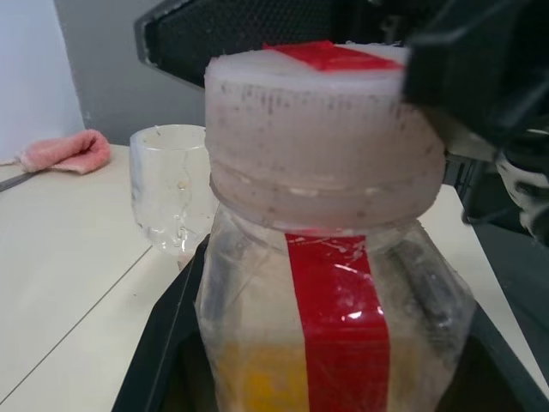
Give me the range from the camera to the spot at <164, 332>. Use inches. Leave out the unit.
2.4
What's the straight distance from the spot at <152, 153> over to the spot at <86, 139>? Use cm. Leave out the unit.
51.7
